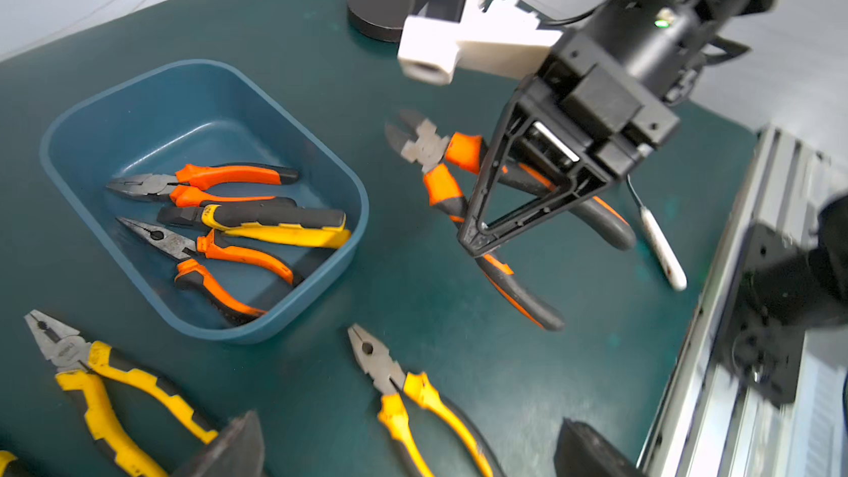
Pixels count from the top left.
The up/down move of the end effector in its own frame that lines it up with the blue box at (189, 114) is 47mm up.
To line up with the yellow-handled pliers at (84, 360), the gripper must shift left.
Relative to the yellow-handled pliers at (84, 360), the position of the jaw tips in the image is lower.
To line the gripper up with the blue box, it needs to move 223mm left.
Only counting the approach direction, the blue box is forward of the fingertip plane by 300mm.
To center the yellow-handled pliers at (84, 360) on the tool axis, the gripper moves 230mm left and 86mm down.
